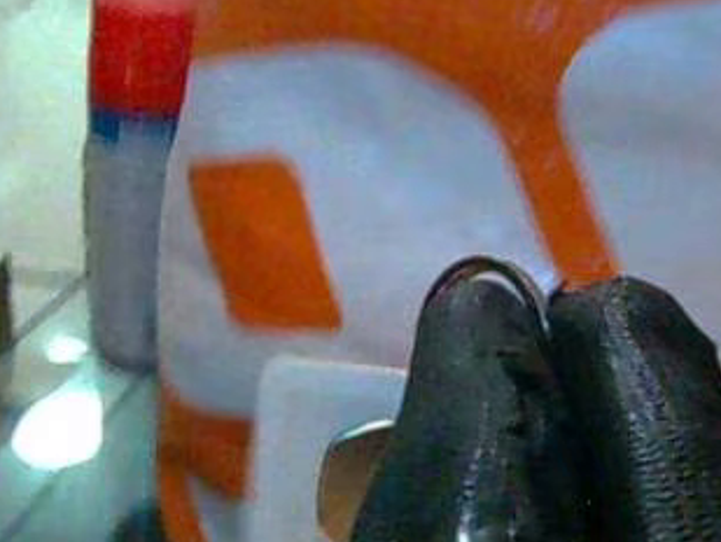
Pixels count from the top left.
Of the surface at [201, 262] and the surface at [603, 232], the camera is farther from the surface at [201, 262].
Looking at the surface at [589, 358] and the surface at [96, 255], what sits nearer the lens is the surface at [589, 358].
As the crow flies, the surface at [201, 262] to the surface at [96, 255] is 7 in.
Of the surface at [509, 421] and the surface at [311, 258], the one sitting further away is the surface at [311, 258].
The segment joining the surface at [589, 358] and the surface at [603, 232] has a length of 7 in.
